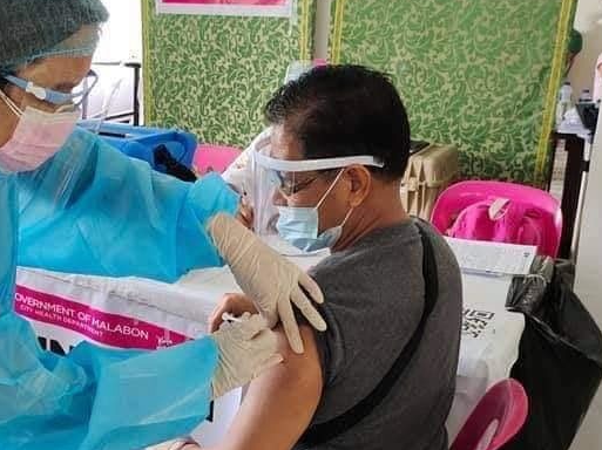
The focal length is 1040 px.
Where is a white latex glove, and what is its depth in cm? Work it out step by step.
Position in the image: (268, 278)
Edge pixels: (214, 217), (318, 331)
Size in pixels = sqrt((318 - 214)**2 + (331 - 217)**2) = 154 px
True size ~ 24.2 cm
Distance = focal length * true size / size in pixels = 1040 * 24.2 / 154 = 163.4 cm
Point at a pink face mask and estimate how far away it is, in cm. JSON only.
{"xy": [25, 137], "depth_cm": 146.1}
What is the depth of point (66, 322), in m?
2.327
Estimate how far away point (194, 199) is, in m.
1.780
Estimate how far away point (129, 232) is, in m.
1.775
